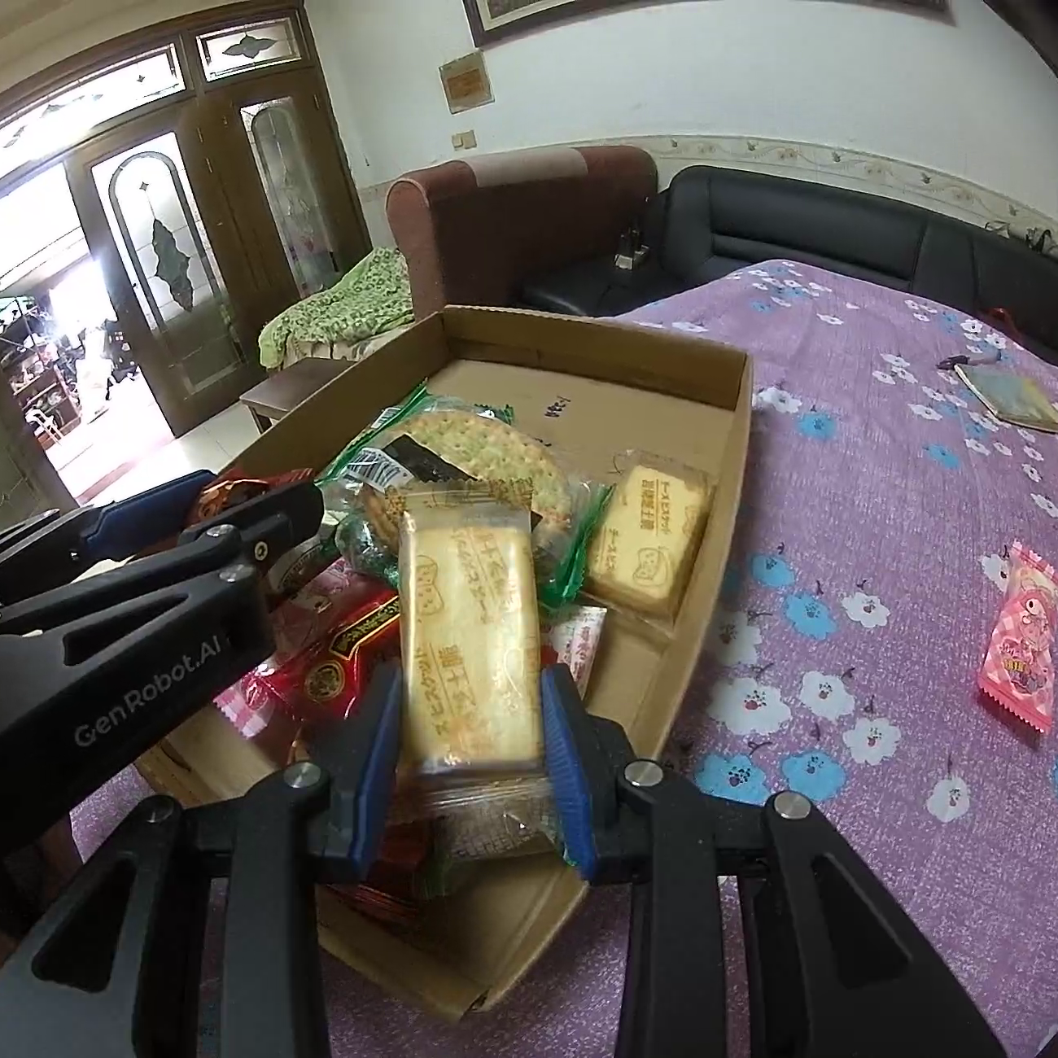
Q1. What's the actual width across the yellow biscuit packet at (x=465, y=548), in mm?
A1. approx. 35 millimeters

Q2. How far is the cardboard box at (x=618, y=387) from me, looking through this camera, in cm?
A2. approx. 27.5 centimeters

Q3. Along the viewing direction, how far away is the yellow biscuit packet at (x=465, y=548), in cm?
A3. approx. 14.0 centimeters

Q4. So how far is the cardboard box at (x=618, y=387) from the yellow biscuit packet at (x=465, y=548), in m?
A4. approx. 0.186 meters

